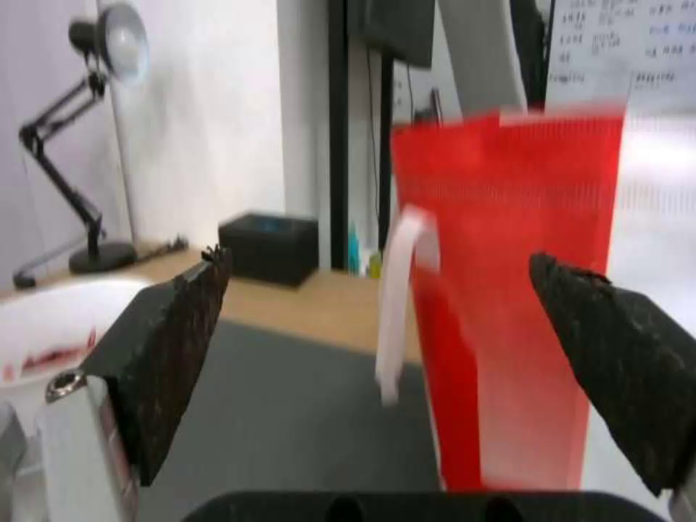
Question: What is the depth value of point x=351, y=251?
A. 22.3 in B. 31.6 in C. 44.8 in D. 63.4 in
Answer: C

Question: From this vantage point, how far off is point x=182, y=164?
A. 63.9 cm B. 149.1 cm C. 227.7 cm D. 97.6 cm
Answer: D

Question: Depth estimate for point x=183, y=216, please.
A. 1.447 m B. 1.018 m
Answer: B

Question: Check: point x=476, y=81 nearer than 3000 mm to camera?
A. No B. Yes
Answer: B

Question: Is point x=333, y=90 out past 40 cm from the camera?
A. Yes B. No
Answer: A

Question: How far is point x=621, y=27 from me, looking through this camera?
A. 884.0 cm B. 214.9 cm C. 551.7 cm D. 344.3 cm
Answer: B

